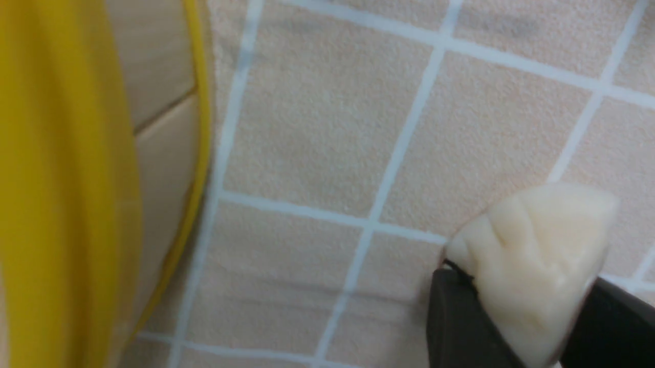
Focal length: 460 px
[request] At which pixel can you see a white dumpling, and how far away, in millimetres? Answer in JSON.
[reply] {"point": [532, 240], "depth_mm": 103}
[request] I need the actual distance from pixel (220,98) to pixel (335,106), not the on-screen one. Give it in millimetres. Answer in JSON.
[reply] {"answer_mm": 27}
